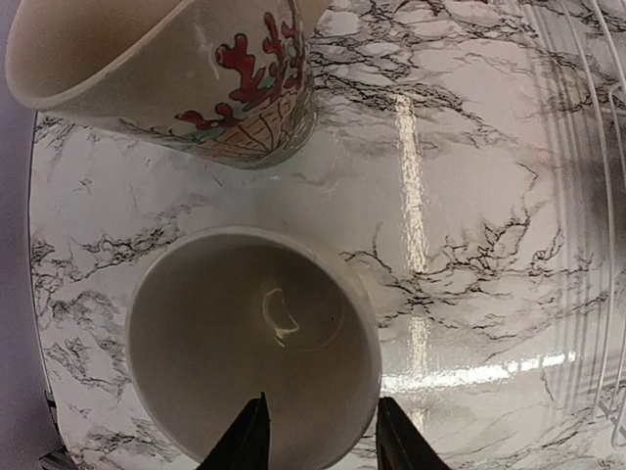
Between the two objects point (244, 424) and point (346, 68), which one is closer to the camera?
point (244, 424)

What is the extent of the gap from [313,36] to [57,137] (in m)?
0.23

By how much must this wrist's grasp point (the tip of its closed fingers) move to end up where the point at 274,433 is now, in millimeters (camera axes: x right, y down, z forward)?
(-18, 18, 16)

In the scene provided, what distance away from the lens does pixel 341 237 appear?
0.18m

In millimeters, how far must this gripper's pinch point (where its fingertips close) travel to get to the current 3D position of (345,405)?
18

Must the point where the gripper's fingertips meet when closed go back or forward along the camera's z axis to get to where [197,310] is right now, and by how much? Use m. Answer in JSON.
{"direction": "forward", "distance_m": 0.029}

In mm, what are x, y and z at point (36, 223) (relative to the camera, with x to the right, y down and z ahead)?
(-255, -16, 223)

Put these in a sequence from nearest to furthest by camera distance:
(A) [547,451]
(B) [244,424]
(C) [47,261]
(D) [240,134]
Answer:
(B) [244,424] → (D) [240,134] → (A) [547,451] → (C) [47,261]

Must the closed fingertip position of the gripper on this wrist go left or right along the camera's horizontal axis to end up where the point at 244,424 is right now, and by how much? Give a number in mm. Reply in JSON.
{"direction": "left", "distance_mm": 21}

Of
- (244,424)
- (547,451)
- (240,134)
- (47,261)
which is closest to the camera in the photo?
(244,424)

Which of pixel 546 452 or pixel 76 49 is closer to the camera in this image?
pixel 76 49

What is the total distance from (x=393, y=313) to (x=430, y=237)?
0.05 metres

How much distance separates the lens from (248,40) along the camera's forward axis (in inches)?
2.86

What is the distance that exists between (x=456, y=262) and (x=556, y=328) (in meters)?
0.08

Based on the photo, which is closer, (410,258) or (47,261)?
(410,258)

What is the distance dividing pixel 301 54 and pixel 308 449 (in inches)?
5.56

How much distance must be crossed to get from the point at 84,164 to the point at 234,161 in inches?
6.20

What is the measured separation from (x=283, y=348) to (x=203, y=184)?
109mm

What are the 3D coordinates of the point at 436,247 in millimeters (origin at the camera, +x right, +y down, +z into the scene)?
(65, 3, 175)

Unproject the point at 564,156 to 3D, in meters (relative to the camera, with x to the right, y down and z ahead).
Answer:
(0.153, -0.053, 0.162)

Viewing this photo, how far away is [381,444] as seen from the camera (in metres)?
0.08

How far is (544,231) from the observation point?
16.5 centimetres

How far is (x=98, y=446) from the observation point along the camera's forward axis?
0.22 metres

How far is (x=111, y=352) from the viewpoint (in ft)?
0.69

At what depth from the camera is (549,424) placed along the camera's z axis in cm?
16.2

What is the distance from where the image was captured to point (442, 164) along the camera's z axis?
0.17 meters

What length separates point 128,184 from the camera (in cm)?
20.4
